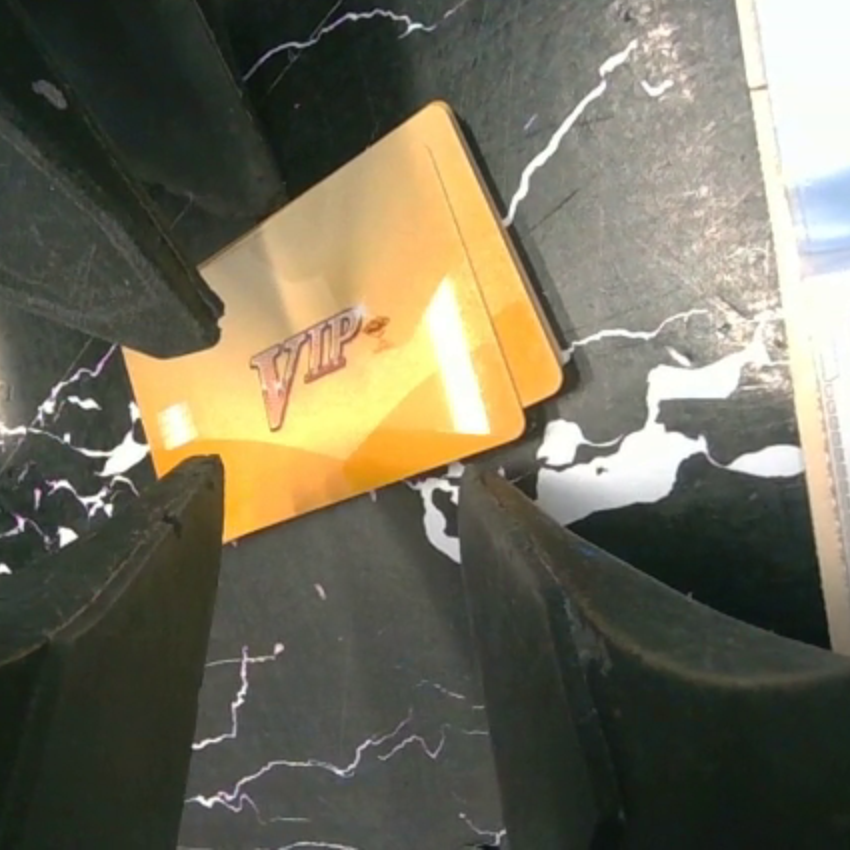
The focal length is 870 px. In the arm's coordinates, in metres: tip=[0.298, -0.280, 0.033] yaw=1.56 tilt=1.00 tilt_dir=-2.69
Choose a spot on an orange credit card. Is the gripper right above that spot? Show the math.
Orange credit card: pixel (345, 391)
Where the gripper would land: (372, 473)
Offset right in the image ≈ -0.006 m
Offset up in the image ≈ 0.015 m
Image right, in the arm's axes = (cos(yaw), sin(yaw)) = (cos(1.56), sin(1.56)) = (0.011, 1.000)
Image up, in the arm's axes = (-sin(yaw), cos(yaw)) = (-1.000, 0.011)
Move = offset right · image right + offset up · image up = -0.006 · (0.011, 1.000) + 0.015 · (-1.000, 0.011) = (-0.015, -0.006) m
Goal = tip + move = (0.298, -0.280) + (-0.015, -0.006) = (0.283, -0.286) m
Length of the move = √((-0.015)² + (-0.006)²) = 0.016 m
Lined up (within 0.02 m)? 0.016 < 0.02, so yes
